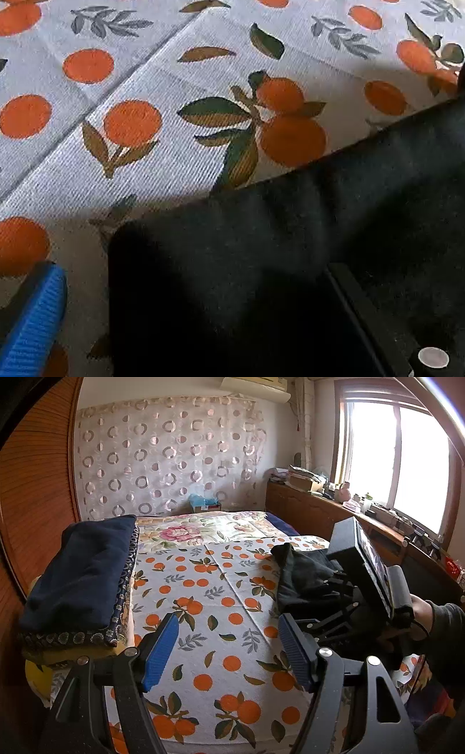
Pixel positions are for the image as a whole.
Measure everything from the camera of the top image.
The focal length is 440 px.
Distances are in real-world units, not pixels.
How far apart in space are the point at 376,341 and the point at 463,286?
0.05 meters

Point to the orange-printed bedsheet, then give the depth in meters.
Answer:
(50, 69), 0.146 meters

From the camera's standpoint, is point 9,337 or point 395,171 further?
point 395,171

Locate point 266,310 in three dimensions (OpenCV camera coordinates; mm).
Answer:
(8, 29, 103)

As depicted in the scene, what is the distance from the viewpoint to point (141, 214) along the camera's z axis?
123 mm

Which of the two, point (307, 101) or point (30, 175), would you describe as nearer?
point (30, 175)

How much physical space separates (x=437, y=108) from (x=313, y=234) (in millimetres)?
70

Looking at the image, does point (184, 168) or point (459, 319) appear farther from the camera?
point (184, 168)

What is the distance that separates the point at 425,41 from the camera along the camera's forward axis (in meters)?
0.20

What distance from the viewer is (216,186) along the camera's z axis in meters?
0.13

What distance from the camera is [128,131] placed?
0.451 ft

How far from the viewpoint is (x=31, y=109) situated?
0.14 m

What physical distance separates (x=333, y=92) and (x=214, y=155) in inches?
2.24

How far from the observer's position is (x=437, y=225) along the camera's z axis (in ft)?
0.40

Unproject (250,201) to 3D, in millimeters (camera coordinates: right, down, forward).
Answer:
(5, 4, 122)

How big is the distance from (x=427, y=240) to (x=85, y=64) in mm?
129

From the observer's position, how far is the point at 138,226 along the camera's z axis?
109 millimetres

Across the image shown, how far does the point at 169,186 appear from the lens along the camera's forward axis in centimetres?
12.9

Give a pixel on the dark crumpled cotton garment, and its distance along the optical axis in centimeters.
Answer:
(409, 241), 11.9 centimeters
